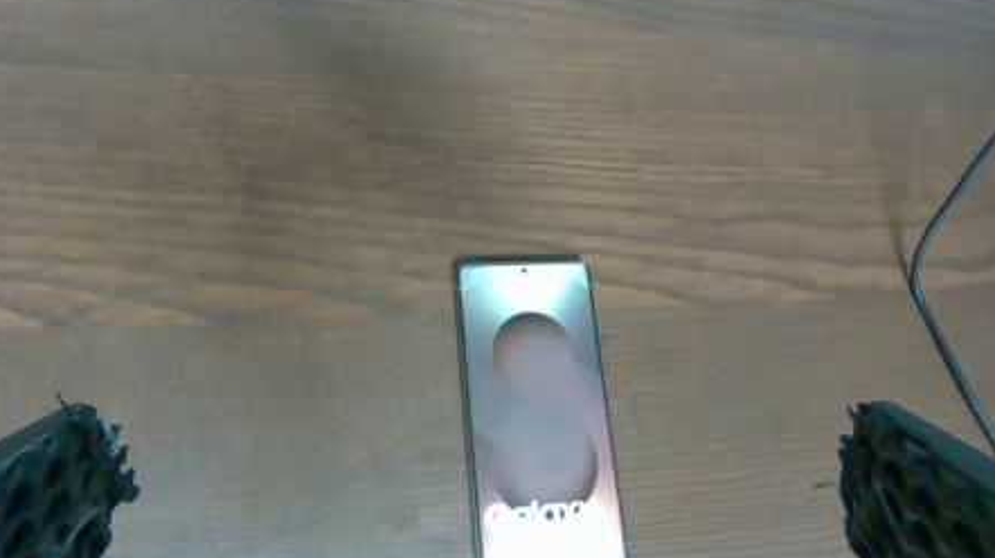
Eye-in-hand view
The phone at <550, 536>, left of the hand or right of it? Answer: right
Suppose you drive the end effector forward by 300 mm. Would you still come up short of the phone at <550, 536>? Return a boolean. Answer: false
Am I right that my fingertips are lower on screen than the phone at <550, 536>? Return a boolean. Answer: false
